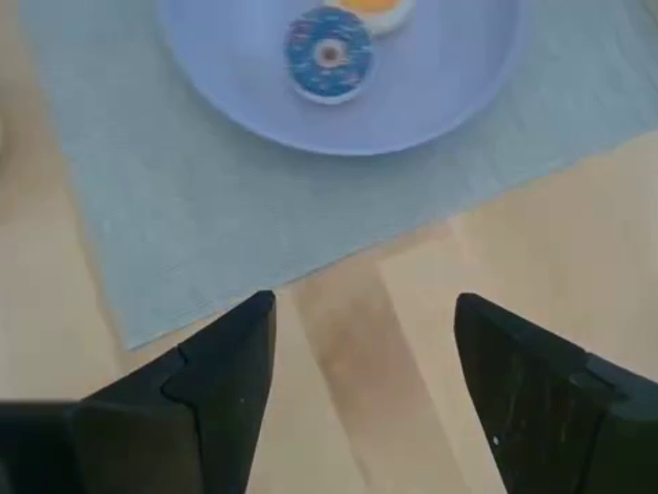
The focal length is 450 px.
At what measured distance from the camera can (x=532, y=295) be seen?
0.805 ft

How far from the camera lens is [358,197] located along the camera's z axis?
0.248m

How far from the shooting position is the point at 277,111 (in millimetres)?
247

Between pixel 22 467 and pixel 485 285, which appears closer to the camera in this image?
pixel 22 467

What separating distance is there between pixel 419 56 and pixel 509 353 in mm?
221

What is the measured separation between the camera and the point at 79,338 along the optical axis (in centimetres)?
22.4

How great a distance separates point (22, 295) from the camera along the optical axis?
226 millimetres

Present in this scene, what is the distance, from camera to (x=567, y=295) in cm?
24.7

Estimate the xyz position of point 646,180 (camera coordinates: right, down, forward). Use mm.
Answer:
(186, -39, 262)

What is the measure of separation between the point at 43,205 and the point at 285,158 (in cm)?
13.0

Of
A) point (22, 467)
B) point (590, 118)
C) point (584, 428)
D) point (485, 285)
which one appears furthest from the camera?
point (590, 118)

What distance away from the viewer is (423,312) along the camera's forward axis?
239 mm

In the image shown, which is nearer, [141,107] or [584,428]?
[584,428]

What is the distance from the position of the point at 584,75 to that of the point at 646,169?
0.067 metres

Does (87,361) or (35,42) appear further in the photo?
(35,42)

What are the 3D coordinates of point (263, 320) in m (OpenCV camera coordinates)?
(-0.013, 0.014, 0.089)

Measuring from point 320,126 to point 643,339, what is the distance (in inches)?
8.36

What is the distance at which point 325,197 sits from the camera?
0.808 feet

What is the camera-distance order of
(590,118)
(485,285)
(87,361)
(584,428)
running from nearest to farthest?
1. (584,428)
2. (87,361)
3. (485,285)
4. (590,118)

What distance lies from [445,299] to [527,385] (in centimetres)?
16.7

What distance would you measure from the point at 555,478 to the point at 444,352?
0.555 feet

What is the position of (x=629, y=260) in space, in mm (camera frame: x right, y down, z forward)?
(170, 8, 253)

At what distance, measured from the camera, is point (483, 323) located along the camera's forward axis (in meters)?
0.092
